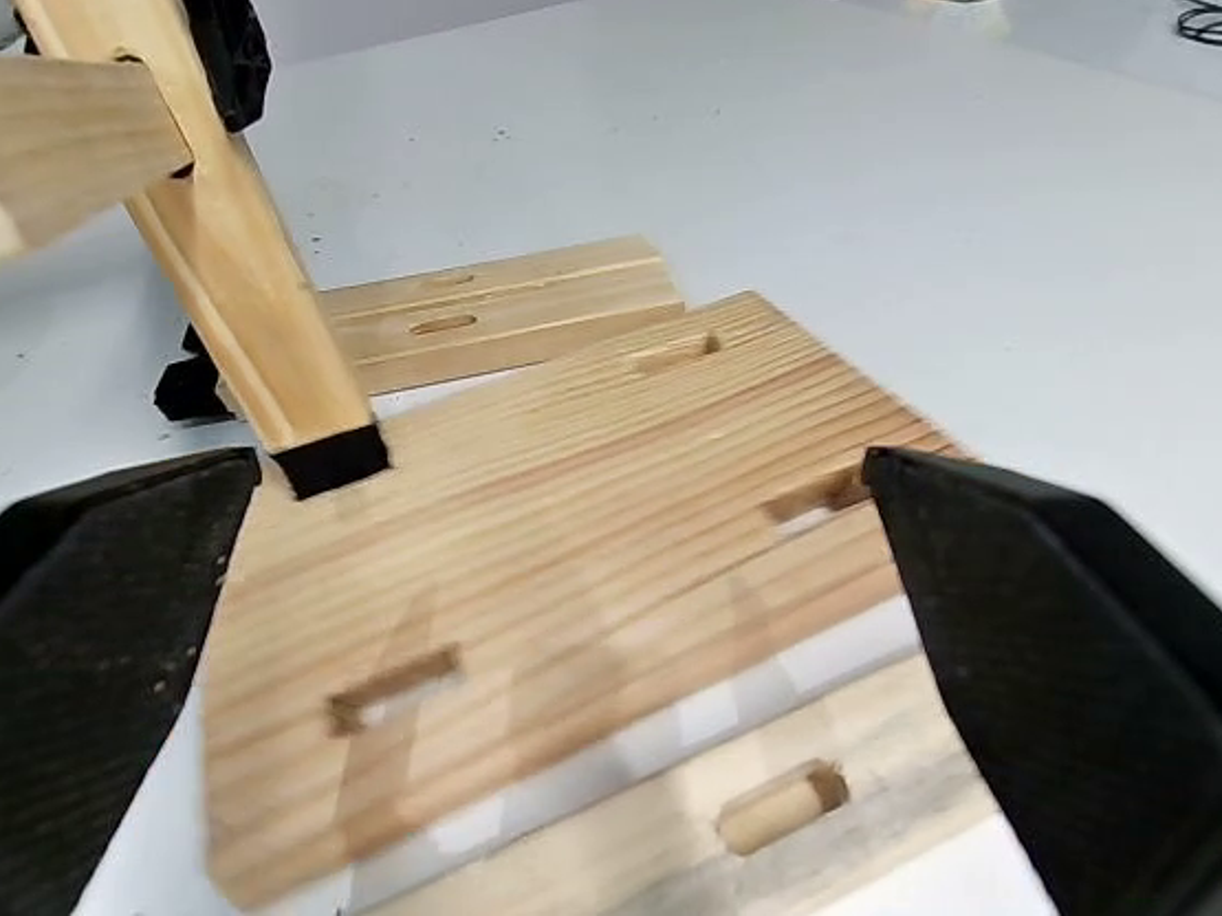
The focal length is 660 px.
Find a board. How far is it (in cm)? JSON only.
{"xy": [599, 531], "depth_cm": 20.2}
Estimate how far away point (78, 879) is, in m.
0.06
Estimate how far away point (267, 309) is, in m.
0.20
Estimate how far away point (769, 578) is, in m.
0.18
